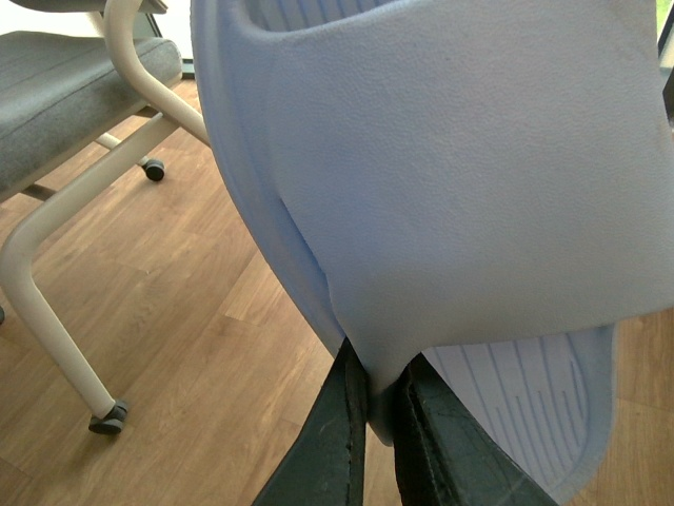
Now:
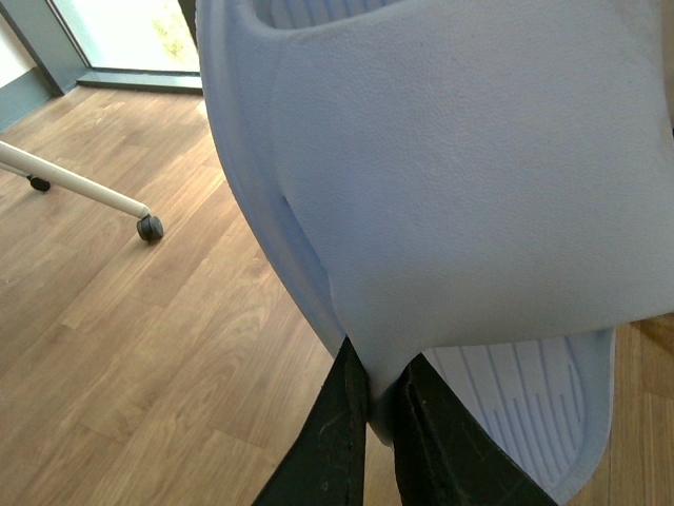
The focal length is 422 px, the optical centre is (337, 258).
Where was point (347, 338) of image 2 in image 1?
on the gripper
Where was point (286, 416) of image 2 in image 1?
[286, 417]
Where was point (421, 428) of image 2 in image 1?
on the gripper
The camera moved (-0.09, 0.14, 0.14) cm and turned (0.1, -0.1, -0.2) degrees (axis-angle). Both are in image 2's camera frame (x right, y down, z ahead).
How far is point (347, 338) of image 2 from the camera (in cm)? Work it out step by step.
In image 1: it moves with the camera, so can't triangulate
Depth by eye ≈ 8.9 cm
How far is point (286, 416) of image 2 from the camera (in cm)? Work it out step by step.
In image 1: (286, 417)
Lens distortion: small
Corrected for the turn = (286, 417) rotated by (-0.1, 0.1, 0.2) degrees = (286, 418)
Parallax in y = 418 − 416 = 2 px, too small to triangulate
Depth by eye ≈ 63.6 cm
